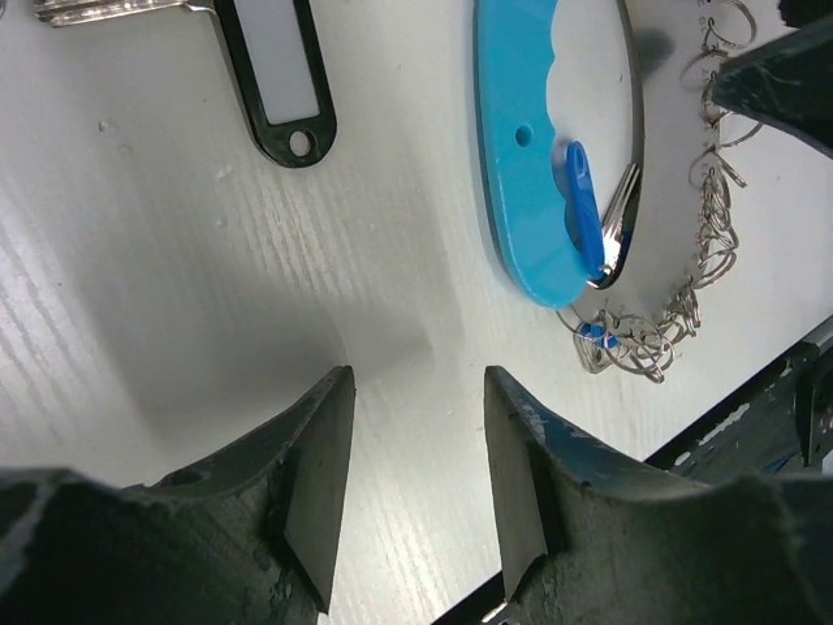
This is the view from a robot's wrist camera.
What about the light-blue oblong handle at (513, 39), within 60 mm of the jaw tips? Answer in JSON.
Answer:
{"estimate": false}
